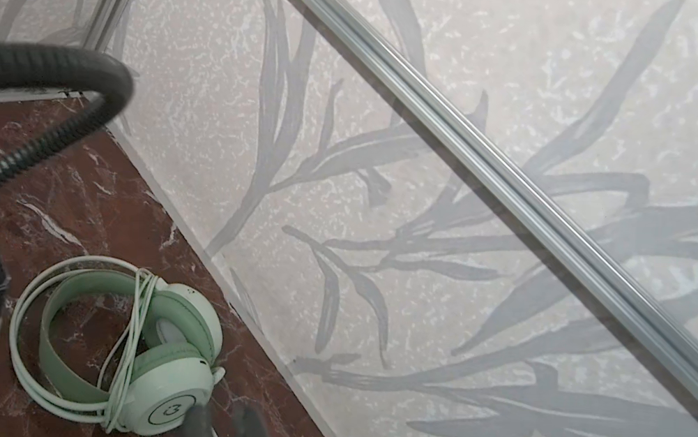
the mint-green headset at (173,375) camera depth: 0.451 metres
range to the surface at (411,147): 0.595 metres
measured depth of the surface at (358,371): 0.695 metres
Euclidean distance the surface at (257,235) to the mint-green headset at (173,375): 0.283 metres
depth of the surface at (586,169): 0.542 metres
Distance (the surface at (586,169), the surface at (358,371)): 0.359 metres
viewer distance to the surface at (257,235): 0.706 metres
viewer distance to the surface at (185,334): 0.507 metres
